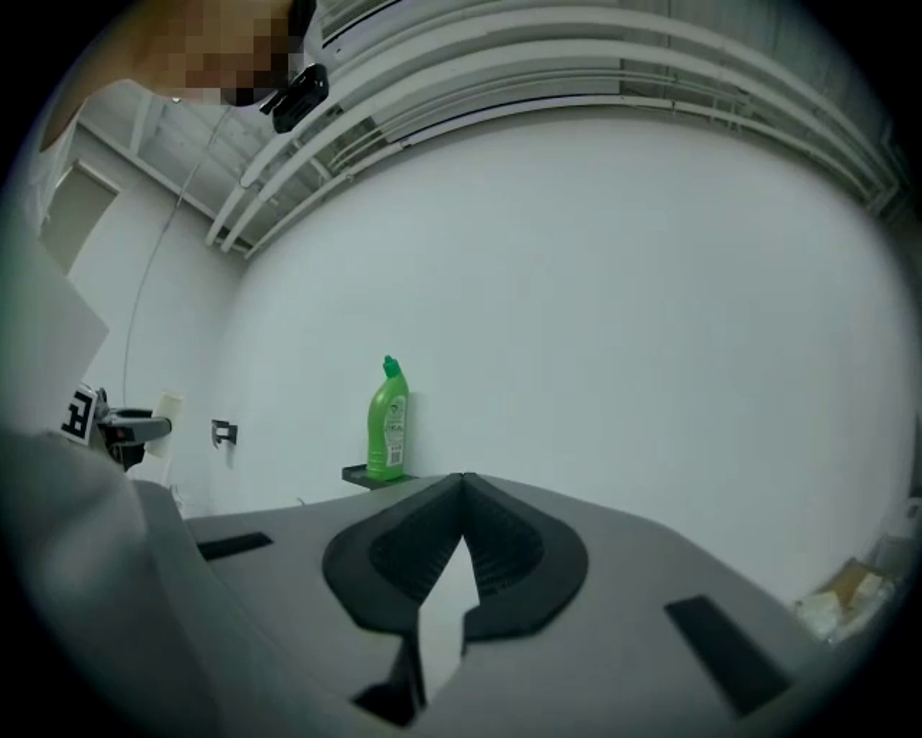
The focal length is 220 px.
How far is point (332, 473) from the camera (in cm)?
48.8
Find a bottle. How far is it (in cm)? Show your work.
Location: (386, 418)
Edge pixels: (367, 417), (405, 420)
Size in the image = √((405 − 367)² + (420 − 417)²) = 38 px
Physical size ≈ 7.1 cm
Depth = focal length × physical size ÷ size in the image = 220 × 7.1 ÷ 38 = 41.1 cm
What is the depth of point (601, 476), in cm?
29.4
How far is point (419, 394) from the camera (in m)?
0.46
